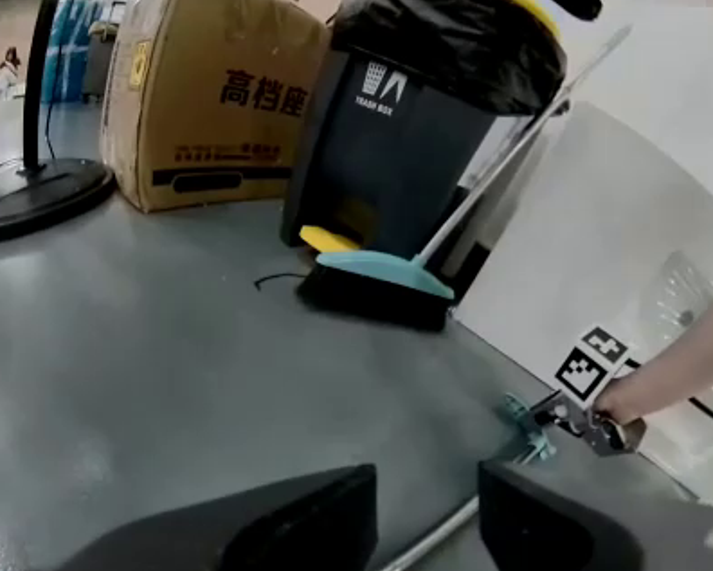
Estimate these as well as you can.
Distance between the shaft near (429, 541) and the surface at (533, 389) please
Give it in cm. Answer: approx. 39.2 centimetres
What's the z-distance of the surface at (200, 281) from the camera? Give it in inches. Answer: approx. 16.7 inches
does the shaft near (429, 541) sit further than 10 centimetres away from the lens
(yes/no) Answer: yes
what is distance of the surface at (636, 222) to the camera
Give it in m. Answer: approx. 0.310 metres
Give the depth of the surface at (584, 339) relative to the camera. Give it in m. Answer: approx. 0.258 metres
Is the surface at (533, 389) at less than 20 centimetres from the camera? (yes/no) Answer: no
